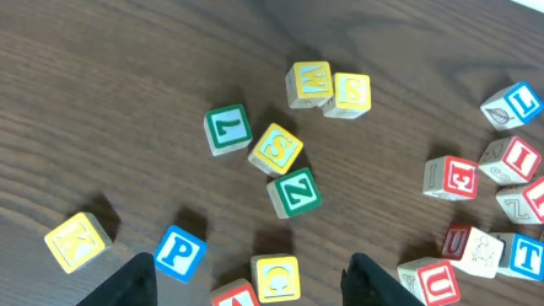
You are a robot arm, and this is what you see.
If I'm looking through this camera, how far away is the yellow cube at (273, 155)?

Somewhere near 30.3cm.

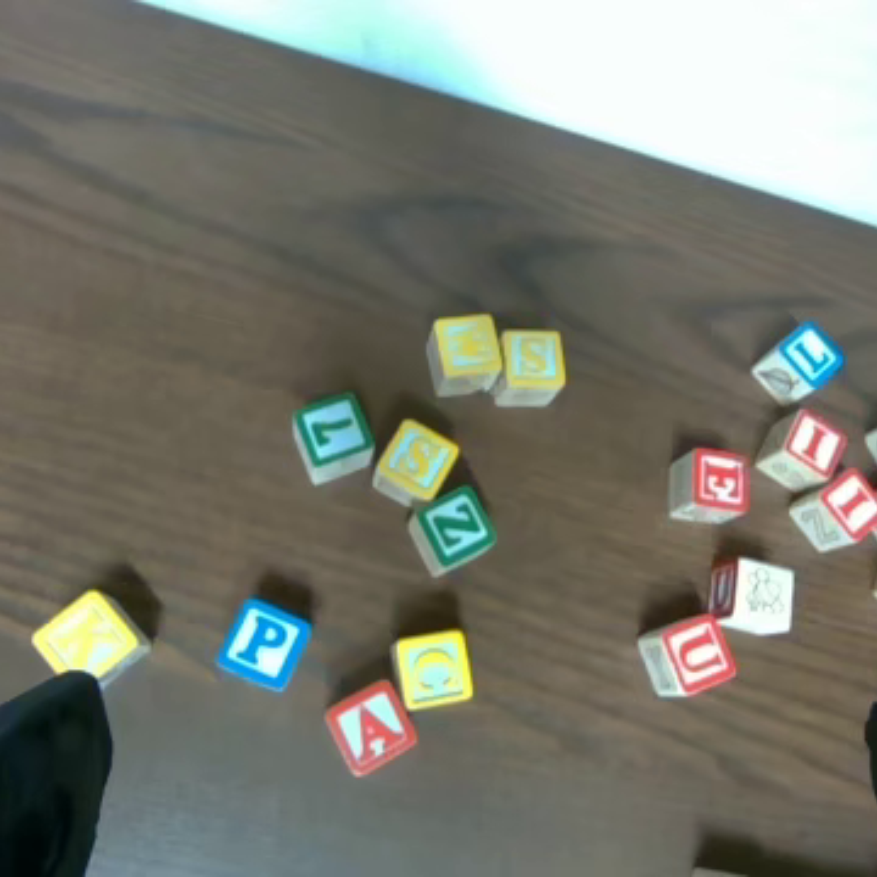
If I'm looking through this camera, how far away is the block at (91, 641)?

Somewhere near 31.7cm.

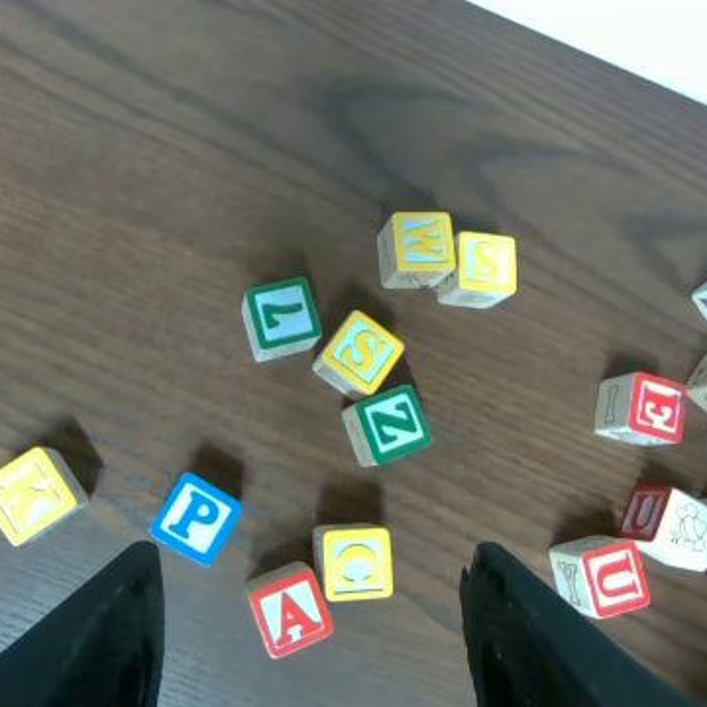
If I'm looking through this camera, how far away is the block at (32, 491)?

Somewhere near 26.3cm.

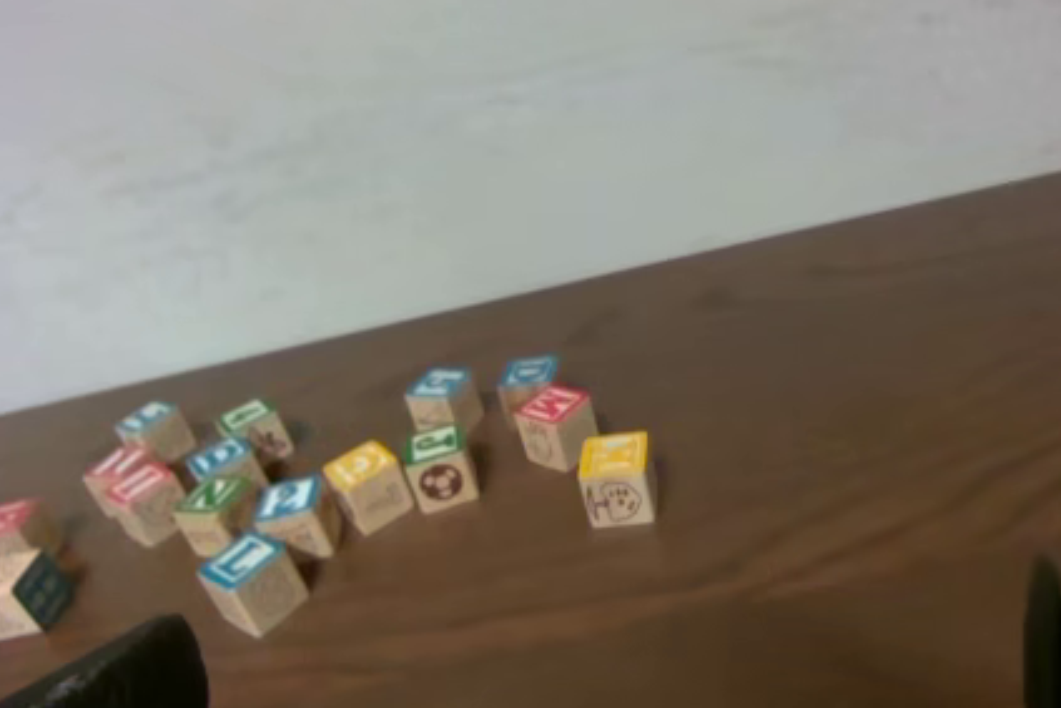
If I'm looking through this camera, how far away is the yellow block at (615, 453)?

Somewhere near 36.9cm.

